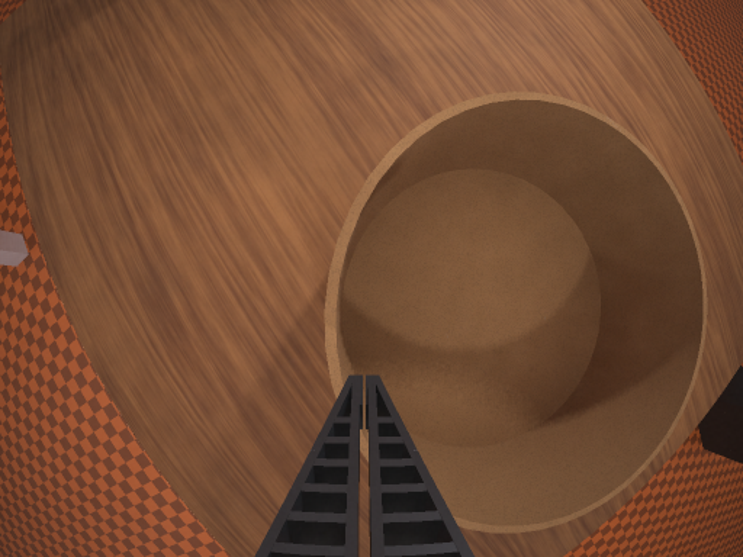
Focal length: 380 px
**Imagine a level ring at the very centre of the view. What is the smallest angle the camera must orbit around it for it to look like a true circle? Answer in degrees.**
5

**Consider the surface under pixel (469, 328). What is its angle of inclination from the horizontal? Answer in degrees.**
0

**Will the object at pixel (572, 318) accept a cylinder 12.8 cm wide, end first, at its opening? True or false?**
true

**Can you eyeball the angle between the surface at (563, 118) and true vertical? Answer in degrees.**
1

